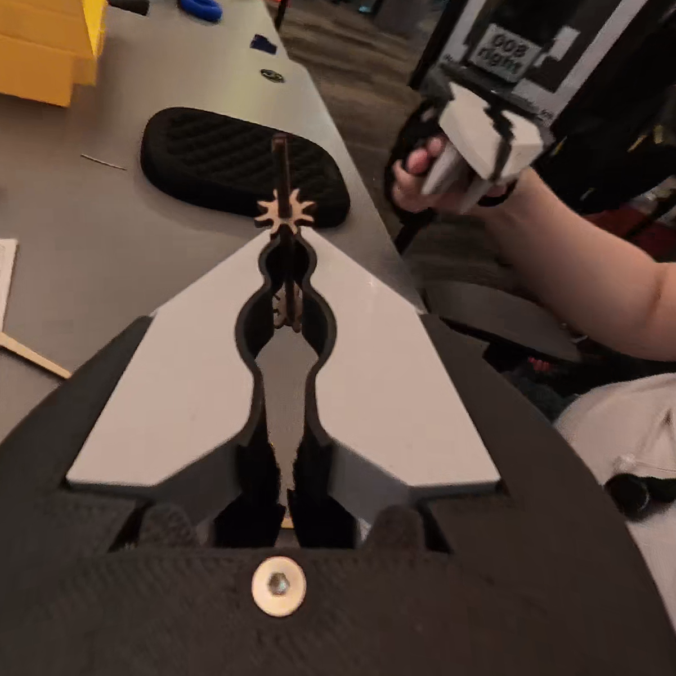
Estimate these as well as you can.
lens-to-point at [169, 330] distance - 90 mm
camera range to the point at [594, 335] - 502 mm
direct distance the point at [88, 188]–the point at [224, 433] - 299 mm
